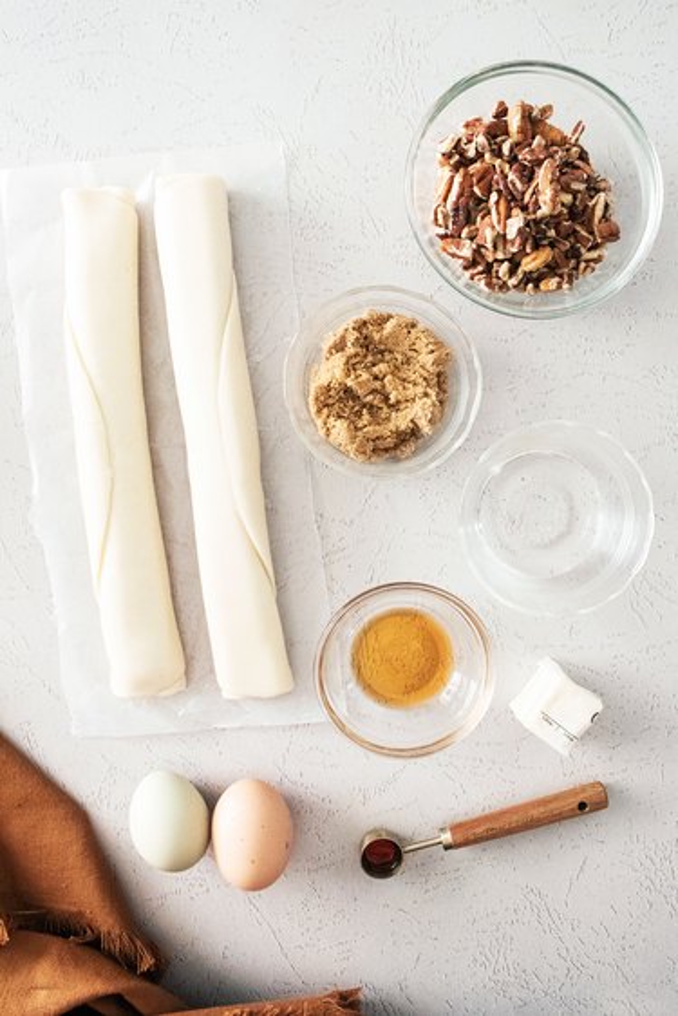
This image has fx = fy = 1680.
What is the length of the wooden handle measuring spoon near [483, 827] at its widest or tallest, whichever is longer? Roughly is fine.
0.13 m
How much length does the pastry dough near [221, 434] have? Roughly is fine.
0.26 m
Ignore everything else; how wide is the small glass bowl with golden liquid near [405, 669]? Roughly is fine.
0.09 m
What does the brown egg measure across? Roughly is fine.
0.04 m
Could you tell me the width of the pastry dough near [221, 434]? Roughly is fine.
0.03 m
The glass bowl near [606, 156]: how wide? Roughly is fine.
0.13 m
